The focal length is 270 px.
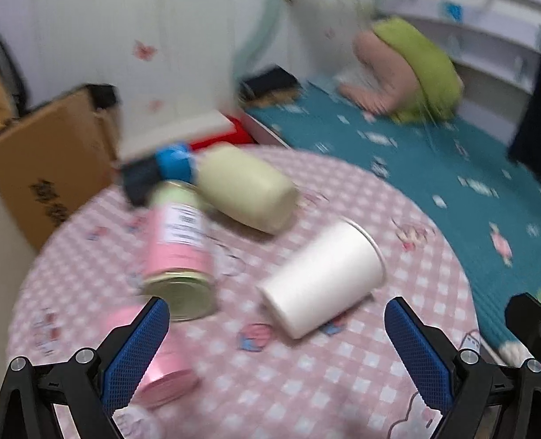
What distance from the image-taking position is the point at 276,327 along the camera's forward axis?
8.56 inches

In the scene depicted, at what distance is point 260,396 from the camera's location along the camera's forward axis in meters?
0.172

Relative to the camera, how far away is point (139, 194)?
1.120 feet

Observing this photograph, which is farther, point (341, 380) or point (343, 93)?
point (343, 93)

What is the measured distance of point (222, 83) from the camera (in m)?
1.494

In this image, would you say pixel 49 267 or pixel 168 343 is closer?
pixel 168 343

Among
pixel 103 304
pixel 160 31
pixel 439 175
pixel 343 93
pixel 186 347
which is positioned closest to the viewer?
pixel 186 347

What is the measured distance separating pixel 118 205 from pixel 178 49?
1321 mm

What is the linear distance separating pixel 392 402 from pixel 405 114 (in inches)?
54.33

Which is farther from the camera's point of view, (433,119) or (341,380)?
(433,119)

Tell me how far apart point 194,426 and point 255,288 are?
0.139 meters

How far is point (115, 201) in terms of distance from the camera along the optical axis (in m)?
0.379

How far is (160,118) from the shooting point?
1455 millimetres

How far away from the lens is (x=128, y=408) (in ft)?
0.523

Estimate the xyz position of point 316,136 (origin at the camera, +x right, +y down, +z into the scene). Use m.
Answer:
(0.192, -0.353, 1.108)

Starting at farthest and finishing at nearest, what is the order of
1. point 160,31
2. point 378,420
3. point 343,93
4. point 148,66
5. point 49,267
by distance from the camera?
1. point 343,93
2. point 148,66
3. point 160,31
4. point 49,267
5. point 378,420

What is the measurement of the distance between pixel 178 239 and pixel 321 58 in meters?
1.847

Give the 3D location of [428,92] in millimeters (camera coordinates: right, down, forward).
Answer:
(785, -637, 1083)

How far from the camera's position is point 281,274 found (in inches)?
7.76

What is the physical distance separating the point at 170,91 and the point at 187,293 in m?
1.525

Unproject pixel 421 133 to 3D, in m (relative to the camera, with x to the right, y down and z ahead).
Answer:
(0.732, -0.423, 1.128)

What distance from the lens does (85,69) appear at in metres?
1.062

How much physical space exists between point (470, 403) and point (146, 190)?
1.249 feet
